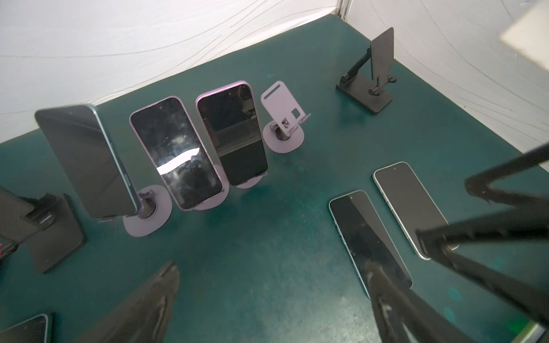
Sliding the black-screened pale-edged phone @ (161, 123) straight sideways out of the frame, which way is the longer trip, right or left?
(a) right
(b) left
(a)
Would the black-screened pale-edged phone survive a crop that discards everything to the right of the gripper?
(a) yes
(b) no
(a)
